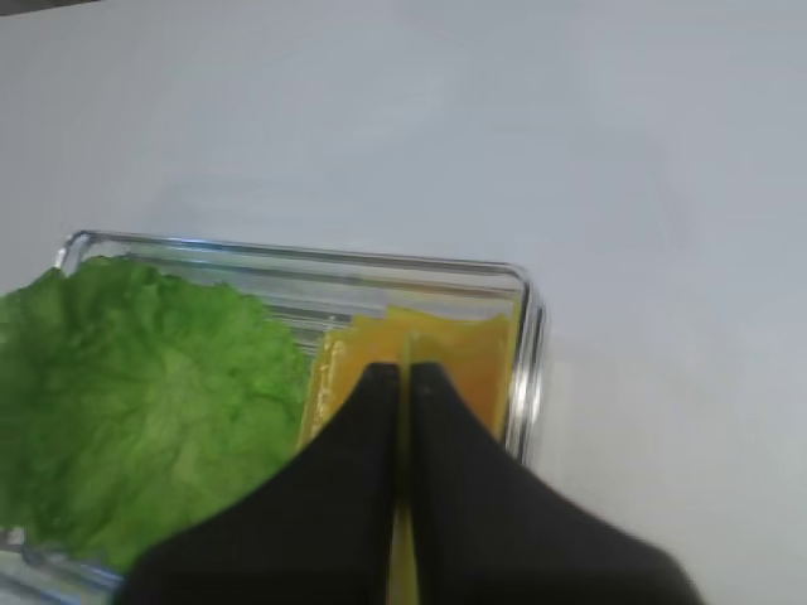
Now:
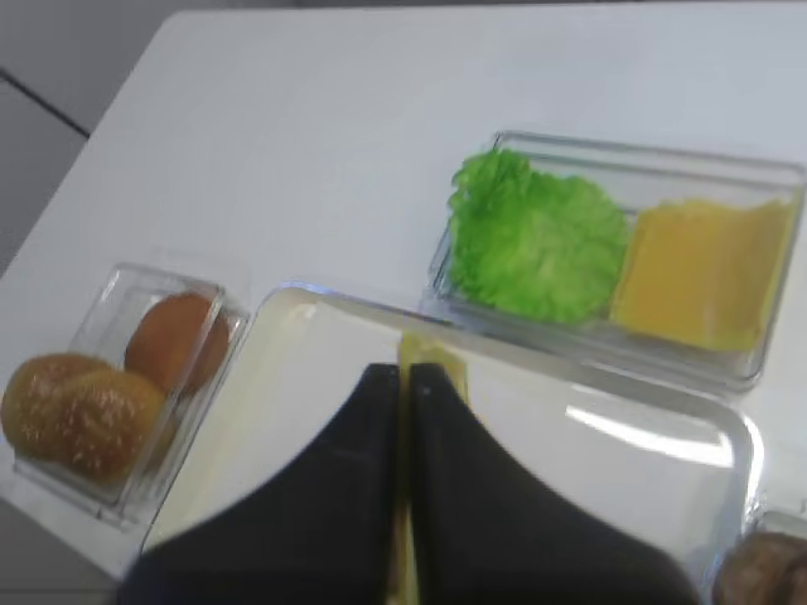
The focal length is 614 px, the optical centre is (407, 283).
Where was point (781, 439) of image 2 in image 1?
out of view
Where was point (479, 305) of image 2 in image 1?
[71, 556]
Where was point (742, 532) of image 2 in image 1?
out of view
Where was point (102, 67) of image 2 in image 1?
out of view
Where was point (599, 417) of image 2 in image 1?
out of view
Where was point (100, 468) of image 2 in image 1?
out of view
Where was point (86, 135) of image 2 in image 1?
out of view
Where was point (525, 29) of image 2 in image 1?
[197, 31]
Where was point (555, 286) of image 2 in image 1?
[198, 494]
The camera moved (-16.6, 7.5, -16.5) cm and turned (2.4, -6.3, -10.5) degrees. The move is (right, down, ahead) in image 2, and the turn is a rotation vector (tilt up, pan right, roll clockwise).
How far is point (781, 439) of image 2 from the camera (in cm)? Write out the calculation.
Same point in image 1: out of view, so can't triangulate
Depth ≈ 35.1 cm
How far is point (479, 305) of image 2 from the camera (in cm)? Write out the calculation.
Same point in image 1: (71, 556)
Lens distortion: small
Corrected for the turn = (71, 556) rotated by (-2.4, 6.3, 10.5) degrees = (105, 513)
Shift in x = 105 - 479 = -374 px
Pixels from centre = 105 - 407 = -302 px
Depth = (focal length · move right - pixels from centre · move ahead) / shift = (614 · (-16.6) - (-302) · (-16.5)) / (-374) = (-10192.4 - 4983) / (-374) = -15175.4 / (-374) = 40.6 cm
